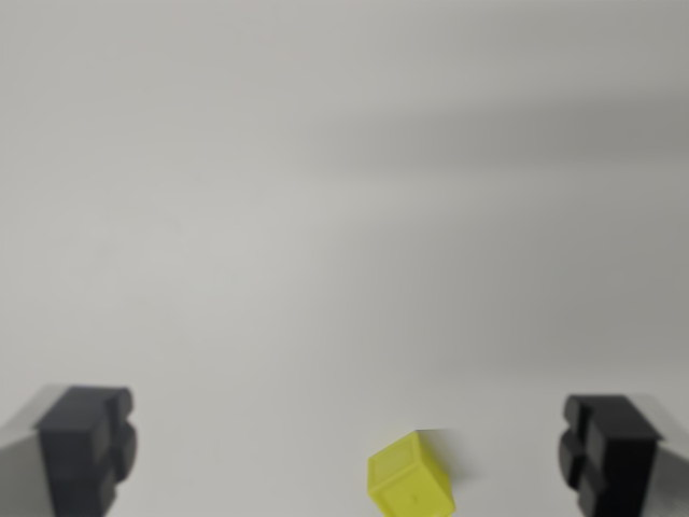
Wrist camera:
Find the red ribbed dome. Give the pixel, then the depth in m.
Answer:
not found
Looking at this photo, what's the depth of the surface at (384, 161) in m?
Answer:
0.468 m
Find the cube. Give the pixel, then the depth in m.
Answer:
(409, 481), 0.455 m
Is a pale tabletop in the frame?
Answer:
yep
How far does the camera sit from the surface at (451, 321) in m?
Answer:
0.486 m
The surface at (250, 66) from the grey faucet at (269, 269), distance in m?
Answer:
no grey faucet visible
